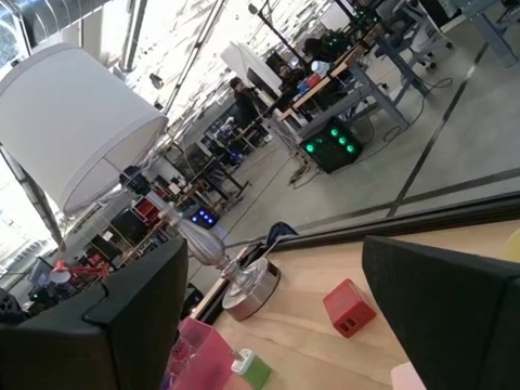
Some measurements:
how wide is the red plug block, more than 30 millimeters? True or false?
True
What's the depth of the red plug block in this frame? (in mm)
393 millimeters
